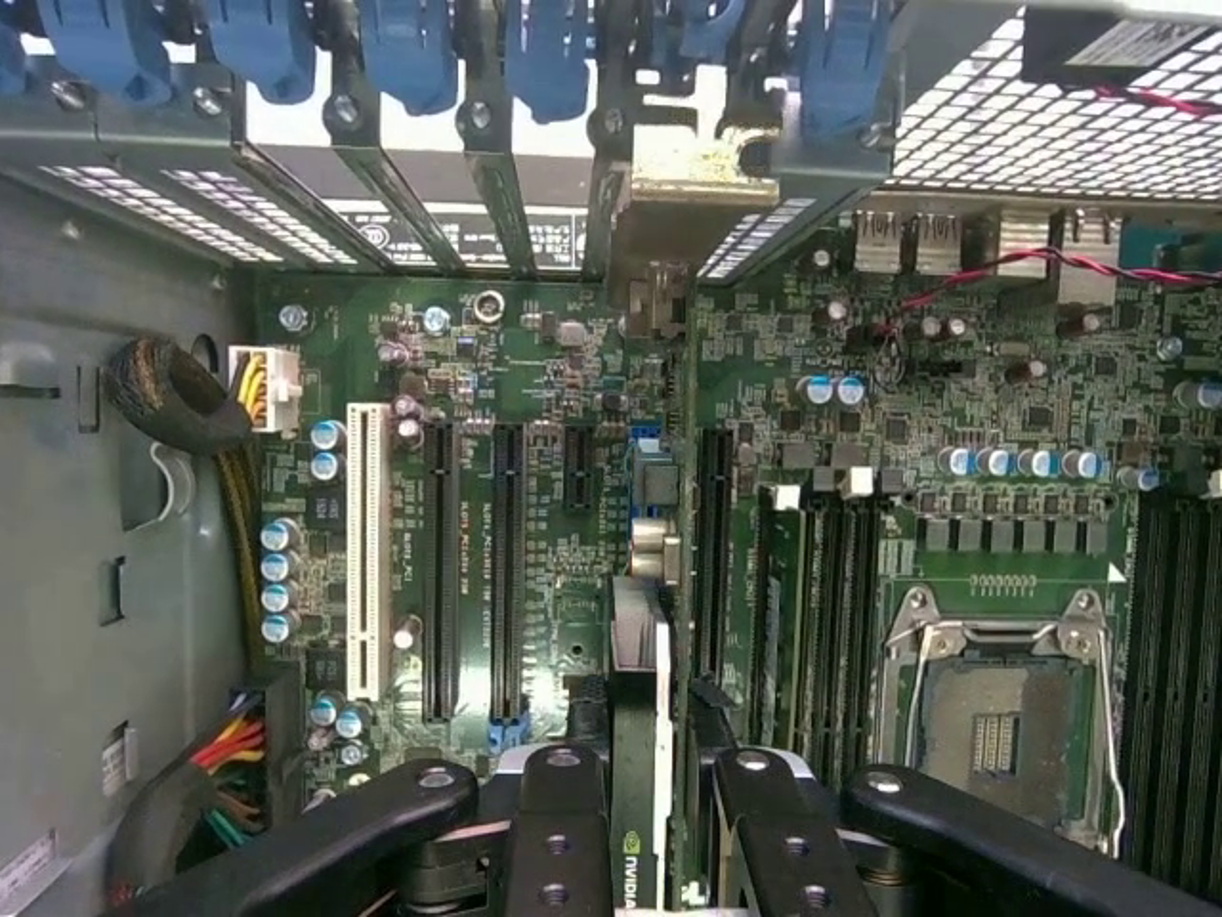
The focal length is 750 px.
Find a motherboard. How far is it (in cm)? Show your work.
Pixel: (875, 497)
Endpoints: (264, 491), (1136, 556)
Size in pixels = sqrt((1136 - 264)^2 + (556 - 491)^2) = 874 px
Real size: about 27.4 cm
Depth = focal length * real size / size in pixels = 750 * 27.4 / 874 = 23.5 cm
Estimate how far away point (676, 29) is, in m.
0.11
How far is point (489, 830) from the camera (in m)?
0.09
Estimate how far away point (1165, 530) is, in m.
0.24
